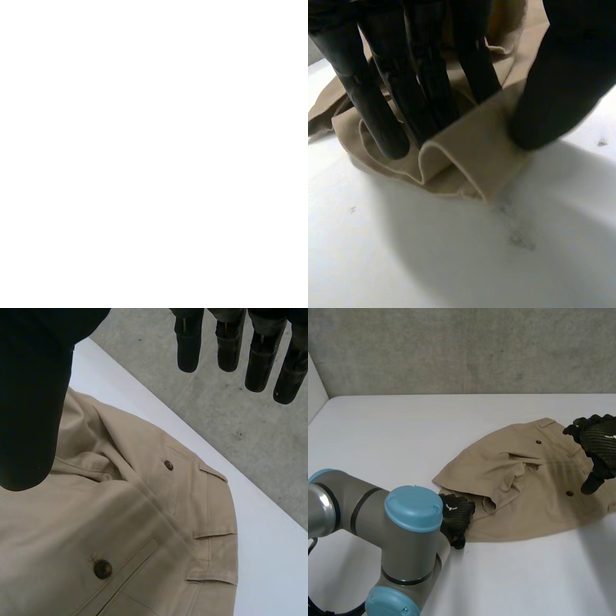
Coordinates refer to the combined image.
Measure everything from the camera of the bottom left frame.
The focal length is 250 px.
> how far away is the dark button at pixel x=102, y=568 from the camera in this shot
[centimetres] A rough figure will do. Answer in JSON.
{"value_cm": 22}
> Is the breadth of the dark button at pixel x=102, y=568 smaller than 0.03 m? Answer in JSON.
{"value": true}
